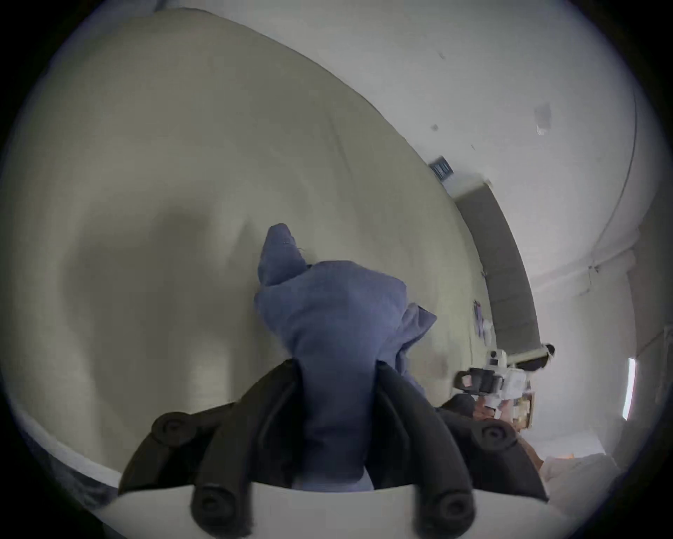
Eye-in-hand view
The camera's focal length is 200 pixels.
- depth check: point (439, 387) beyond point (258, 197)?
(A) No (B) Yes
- (B)
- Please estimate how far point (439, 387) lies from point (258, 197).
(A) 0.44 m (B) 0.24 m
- (A)
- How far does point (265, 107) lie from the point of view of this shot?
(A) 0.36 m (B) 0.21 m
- (B)
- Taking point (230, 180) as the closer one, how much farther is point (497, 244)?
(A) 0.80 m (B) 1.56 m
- (A)
